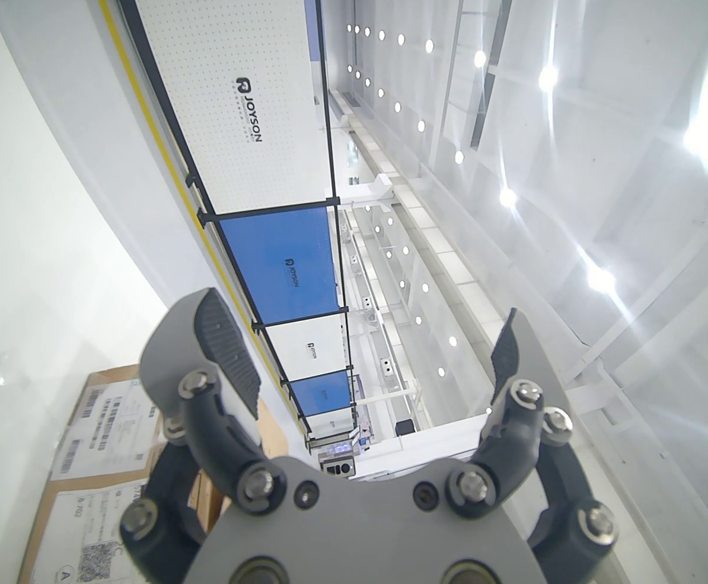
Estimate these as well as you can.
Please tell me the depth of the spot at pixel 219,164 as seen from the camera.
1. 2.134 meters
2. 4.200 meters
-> 1. 2.134 meters
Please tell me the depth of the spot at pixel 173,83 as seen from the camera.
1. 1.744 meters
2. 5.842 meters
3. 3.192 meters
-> 1. 1.744 meters
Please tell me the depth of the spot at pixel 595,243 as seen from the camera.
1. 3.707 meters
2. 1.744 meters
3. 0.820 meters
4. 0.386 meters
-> 1. 3.707 meters
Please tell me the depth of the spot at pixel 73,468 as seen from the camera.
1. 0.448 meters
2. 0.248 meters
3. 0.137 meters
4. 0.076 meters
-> 2. 0.248 meters
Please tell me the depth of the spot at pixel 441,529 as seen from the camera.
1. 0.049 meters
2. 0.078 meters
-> 1. 0.049 meters
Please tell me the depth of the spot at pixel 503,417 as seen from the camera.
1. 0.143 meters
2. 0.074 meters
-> 2. 0.074 meters
